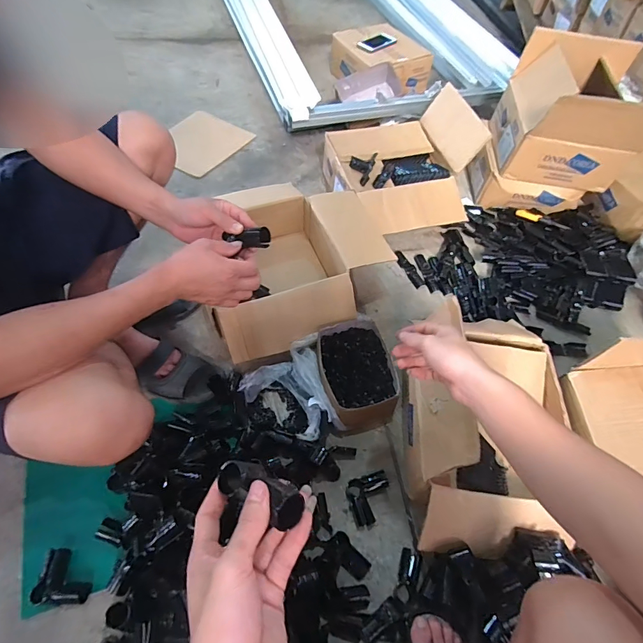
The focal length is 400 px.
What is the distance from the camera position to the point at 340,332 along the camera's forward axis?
0.89 m

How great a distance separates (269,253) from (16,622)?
2.681 ft

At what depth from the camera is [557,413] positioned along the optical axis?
0.76 meters

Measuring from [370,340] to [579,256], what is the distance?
0.64 meters

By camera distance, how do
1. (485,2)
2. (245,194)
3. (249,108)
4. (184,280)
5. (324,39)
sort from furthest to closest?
(485,2) > (324,39) > (249,108) > (245,194) > (184,280)

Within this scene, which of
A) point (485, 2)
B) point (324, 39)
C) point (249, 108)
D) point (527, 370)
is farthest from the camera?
point (485, 2)

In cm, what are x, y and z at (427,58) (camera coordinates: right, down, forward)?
(38.9, -97.0, 146.1)

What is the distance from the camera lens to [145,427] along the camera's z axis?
1.683 feet

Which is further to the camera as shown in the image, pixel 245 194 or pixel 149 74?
pixel 149 74

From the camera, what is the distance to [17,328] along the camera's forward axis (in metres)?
0.45

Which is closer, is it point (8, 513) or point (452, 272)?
point (8, 513)

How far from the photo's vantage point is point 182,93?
4.870 ft

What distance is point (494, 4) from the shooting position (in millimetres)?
1947

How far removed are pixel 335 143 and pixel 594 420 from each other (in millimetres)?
950

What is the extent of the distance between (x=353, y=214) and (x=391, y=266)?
7.21 inches

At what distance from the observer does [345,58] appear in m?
1.52

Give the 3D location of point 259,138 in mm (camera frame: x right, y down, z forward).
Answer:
(-217, -639, 1381)

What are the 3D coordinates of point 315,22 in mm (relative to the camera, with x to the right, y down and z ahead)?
(-28, -1397, 1849)

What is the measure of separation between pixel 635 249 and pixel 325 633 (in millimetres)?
1172

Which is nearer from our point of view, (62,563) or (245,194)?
(62,563)

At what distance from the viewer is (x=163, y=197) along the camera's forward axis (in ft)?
2.19

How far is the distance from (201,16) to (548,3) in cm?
152.0

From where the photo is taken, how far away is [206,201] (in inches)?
25.78
